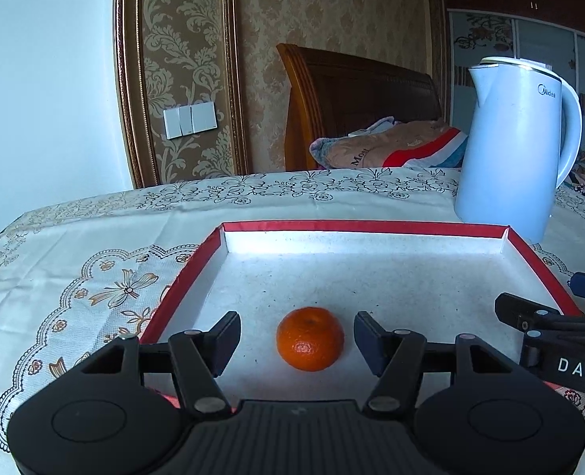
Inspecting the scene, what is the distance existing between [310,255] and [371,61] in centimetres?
159.8

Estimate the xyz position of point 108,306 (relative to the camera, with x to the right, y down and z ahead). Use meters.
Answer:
(-0.178, 0.065, 0.242)

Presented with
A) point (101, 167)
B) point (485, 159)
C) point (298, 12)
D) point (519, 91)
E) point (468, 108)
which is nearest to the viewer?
point (519, 91)

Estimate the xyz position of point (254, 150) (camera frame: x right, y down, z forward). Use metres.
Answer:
(-0.147, -0.337, 1.121)

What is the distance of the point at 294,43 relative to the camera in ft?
3.552

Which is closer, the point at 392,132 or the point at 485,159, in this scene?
the point at 485,159

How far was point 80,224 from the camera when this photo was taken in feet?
1.370

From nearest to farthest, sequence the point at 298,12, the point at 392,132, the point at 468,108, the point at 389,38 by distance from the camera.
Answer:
the point at 298,12
the point at 392,132
the point at 389,38
the point at 468,108

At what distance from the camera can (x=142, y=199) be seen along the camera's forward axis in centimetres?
49.3

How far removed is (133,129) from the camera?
0.702 metres

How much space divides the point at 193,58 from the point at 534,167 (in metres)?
0.906

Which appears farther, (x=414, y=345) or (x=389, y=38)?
(x=389, y=38)

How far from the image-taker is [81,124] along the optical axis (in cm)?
63.5

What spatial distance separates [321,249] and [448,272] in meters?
0.131

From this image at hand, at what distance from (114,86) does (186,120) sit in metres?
0.258

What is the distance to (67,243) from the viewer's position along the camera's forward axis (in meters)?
0.360

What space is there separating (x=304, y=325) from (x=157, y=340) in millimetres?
101

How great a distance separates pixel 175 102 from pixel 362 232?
754 mm

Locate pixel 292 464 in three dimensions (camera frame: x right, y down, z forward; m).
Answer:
(0.000, 0.040, 0.042)

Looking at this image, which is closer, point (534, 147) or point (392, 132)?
point (534, 147)

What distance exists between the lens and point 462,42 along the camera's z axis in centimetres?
252.8

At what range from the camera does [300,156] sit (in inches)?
46.32

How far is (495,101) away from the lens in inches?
10.71
